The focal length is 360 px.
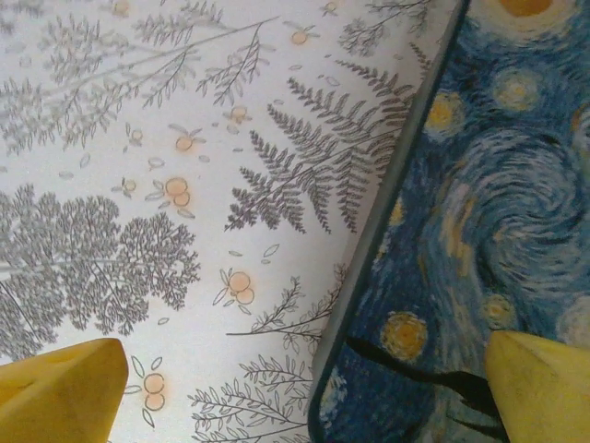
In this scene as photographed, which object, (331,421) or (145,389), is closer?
(331,421)

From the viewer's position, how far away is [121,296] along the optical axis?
177 mm

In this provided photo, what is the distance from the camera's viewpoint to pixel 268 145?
192 millimetres

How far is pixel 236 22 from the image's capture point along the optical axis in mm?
208

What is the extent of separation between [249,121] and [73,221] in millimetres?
106

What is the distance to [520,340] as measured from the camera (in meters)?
0.076

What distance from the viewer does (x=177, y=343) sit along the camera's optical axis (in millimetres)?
173

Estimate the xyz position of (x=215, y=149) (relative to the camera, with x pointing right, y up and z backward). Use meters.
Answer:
(-0.044, 0.039, -0.192)

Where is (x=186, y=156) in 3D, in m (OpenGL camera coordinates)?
(-0.060, 0.035, -0.192)

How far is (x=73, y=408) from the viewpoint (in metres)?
0.071

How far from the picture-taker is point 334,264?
0.588ft

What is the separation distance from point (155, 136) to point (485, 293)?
0.569ft

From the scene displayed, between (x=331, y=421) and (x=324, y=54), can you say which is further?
(x=324, y=54)

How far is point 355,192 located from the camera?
0.187 metres

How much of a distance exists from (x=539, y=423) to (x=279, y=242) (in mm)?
130

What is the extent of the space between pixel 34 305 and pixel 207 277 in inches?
3.45

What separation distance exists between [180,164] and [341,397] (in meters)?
0.142

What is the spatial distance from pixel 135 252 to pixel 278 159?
8.8 centimetres

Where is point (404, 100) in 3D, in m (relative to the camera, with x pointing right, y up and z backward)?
(0.058, 0.067, -0.197)

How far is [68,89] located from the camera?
200 millimetres

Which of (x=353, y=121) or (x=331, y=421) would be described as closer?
(x=331, y=421)
